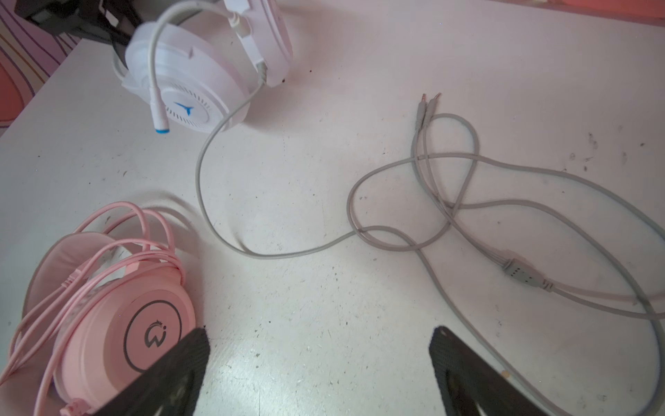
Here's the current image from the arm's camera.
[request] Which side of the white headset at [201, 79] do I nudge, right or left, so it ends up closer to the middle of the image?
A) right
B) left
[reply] B
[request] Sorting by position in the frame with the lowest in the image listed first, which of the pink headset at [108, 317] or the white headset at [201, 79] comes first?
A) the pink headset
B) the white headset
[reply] A
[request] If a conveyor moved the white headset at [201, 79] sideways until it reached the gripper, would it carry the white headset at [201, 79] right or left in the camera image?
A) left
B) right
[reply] B
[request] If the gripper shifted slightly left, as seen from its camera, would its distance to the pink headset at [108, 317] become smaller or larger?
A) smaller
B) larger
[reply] A
